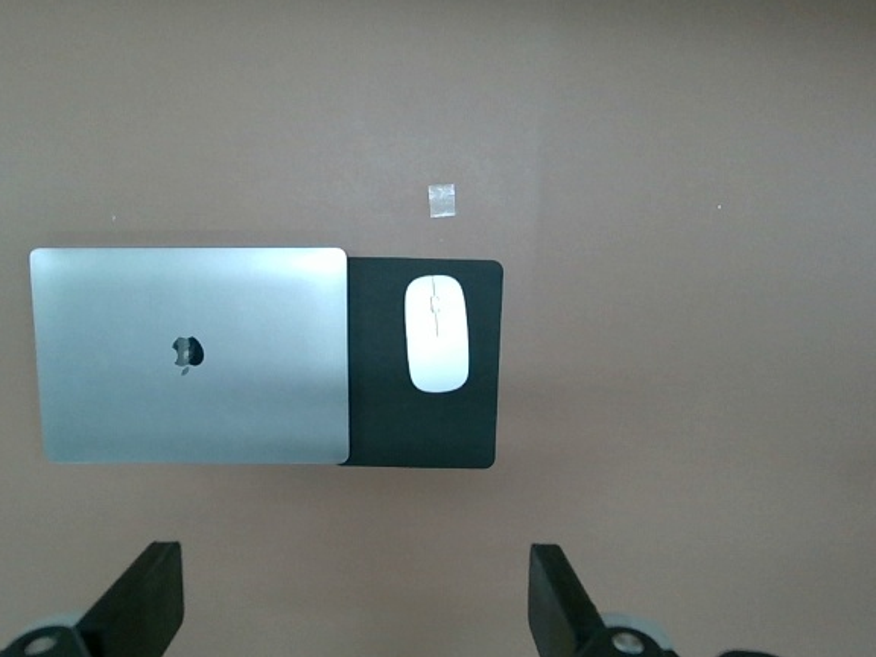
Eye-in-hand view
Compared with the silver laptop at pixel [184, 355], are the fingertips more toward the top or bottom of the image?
bottom
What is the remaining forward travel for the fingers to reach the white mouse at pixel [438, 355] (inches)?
16.2 in
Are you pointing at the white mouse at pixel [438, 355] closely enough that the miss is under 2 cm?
no
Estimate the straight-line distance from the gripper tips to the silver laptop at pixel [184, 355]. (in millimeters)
446 mm
